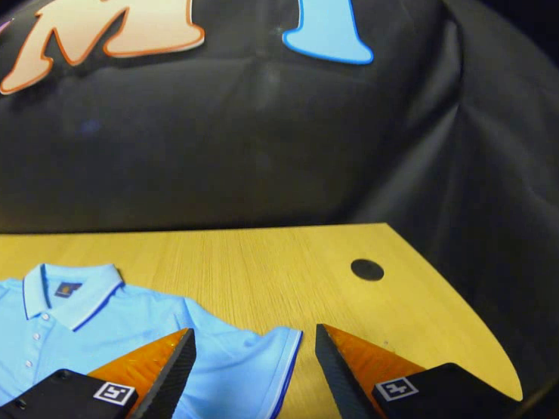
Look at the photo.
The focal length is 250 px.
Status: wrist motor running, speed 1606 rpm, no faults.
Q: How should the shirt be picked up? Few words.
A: Gently pinch the fabric
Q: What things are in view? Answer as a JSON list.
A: ["polo shirt", "wooden table", "black sheet", "letter-shaped decorations", "gripper fingers"]
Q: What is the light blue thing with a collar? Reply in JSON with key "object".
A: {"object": "polo shirt"}
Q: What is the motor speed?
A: The motor speed is 1606 rpm.
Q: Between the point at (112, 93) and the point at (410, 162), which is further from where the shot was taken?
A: the point at (410, 162)
